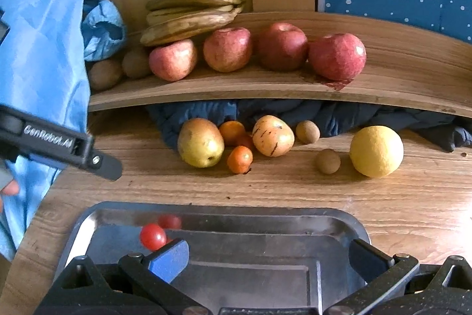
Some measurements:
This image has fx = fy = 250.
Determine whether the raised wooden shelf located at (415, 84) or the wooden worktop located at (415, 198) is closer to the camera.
Closer: the wooden worktop

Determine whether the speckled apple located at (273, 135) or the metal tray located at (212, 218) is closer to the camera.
Closer: the metal tray

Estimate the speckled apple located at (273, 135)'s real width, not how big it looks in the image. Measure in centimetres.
About 4.7 cm, judging by the image.

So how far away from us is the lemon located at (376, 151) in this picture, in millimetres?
Maybe 228 mm.

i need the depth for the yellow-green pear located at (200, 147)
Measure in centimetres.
It's about 24.7 cm away.

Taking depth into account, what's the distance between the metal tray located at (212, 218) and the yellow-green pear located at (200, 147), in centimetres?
They're about 7.6 cm apart.

